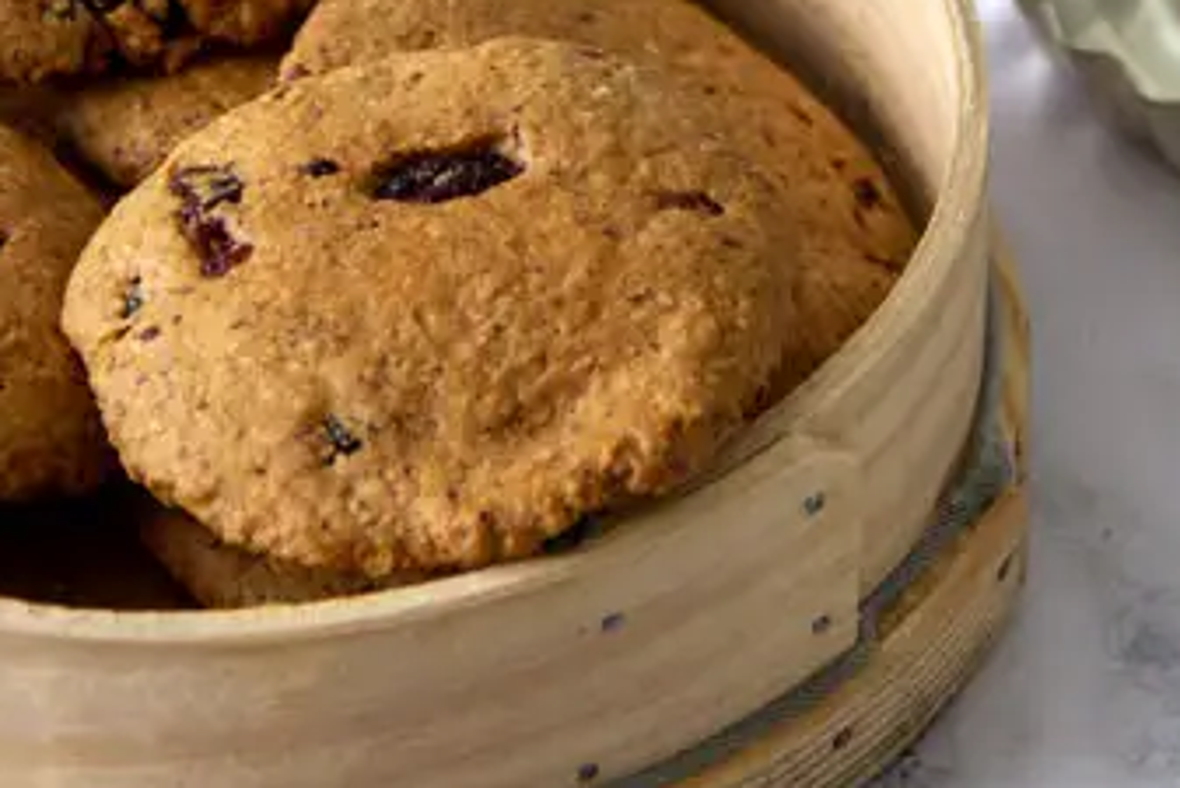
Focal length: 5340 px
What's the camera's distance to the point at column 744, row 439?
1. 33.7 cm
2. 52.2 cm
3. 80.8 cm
2
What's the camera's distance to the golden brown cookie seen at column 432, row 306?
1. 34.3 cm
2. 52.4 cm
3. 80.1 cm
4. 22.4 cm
2
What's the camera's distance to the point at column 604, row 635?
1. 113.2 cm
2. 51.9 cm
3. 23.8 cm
2
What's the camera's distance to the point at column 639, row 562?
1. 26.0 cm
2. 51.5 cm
2
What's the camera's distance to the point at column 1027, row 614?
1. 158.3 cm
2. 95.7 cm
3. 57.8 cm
3
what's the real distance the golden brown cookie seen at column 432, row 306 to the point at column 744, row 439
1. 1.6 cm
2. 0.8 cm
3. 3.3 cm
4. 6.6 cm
3
